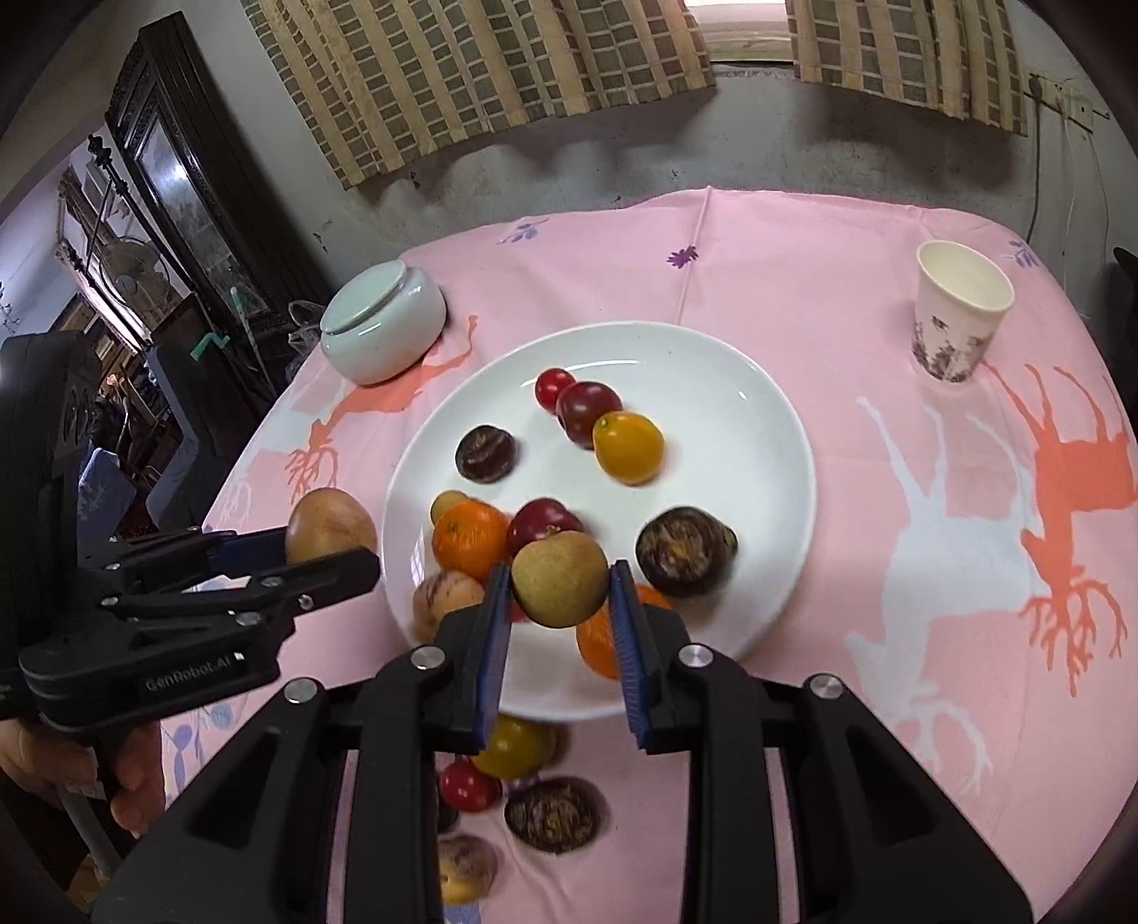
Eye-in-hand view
**Where the white oval plate at pixel [737, 460] is the reference, is the dark chestnut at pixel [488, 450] right or left of it in the photo?
A) left
B) right**
A)

**Assess: is the dark chestnut narrow enough for a finger spread of 1.8 cm?
A) Yes
B) No**
B)

